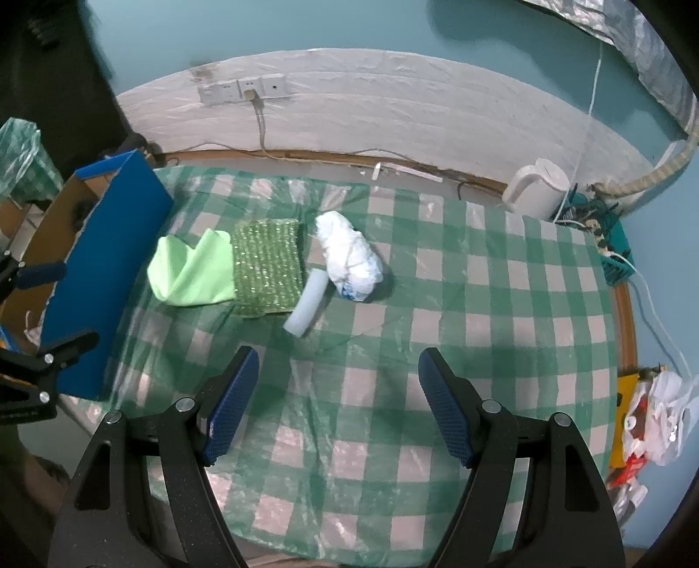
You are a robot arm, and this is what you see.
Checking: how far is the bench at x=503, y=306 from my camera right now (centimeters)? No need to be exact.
~26cm.

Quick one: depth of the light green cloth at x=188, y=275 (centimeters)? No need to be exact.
~26cm.

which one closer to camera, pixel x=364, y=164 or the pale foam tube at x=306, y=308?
The pale foam tube at x=306, y=308.

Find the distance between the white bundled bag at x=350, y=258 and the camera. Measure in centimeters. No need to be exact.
~24cm.

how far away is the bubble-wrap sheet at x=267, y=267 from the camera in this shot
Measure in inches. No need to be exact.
~11in.

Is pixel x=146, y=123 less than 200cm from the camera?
Yep.

